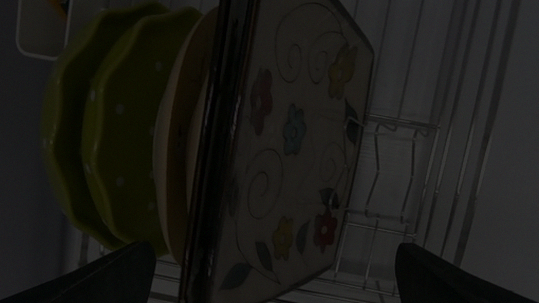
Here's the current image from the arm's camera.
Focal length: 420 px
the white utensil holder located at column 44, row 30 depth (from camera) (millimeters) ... 310
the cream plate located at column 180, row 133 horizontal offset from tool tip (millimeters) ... left 58
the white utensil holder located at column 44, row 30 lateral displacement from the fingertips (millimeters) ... left 181
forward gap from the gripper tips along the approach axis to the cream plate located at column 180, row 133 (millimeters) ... 100
